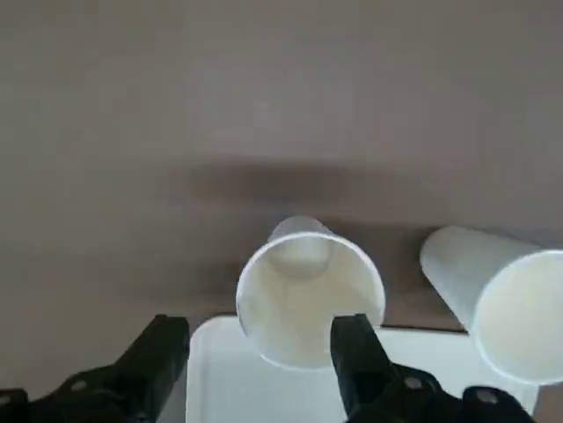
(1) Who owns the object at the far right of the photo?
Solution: Can't tell from the photo
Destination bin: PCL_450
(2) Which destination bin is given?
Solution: PCL_450
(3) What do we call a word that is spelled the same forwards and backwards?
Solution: It is called a palindrome.
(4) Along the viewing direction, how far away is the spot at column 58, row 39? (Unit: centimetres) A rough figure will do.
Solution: 25
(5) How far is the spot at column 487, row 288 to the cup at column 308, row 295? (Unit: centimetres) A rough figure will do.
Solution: 12
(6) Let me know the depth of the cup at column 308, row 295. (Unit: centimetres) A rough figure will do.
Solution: 25
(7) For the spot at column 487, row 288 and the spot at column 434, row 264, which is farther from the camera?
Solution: spot at column 434, row 264
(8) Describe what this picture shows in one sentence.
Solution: Two white cups with their open ends facing the camera are near a white tray-like object on a brownish-grey surface, with black gripper jaws at the bottom.
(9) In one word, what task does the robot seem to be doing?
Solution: Grasping
